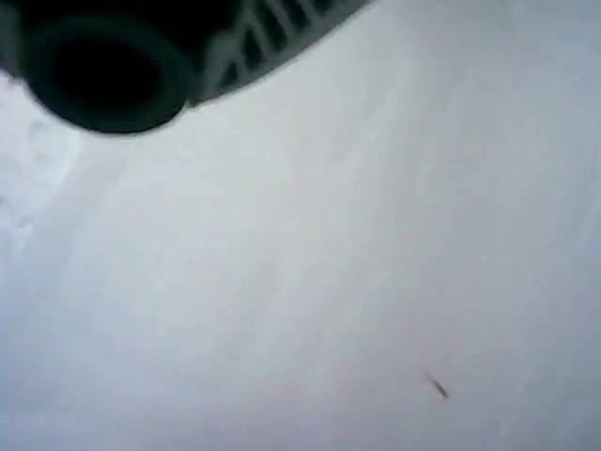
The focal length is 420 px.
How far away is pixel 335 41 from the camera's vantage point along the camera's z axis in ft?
0.78

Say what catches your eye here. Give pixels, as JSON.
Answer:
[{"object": "sleeve", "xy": [108, 79]}]

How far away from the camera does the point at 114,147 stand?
0.815 feet

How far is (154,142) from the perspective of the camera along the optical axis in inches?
9.77
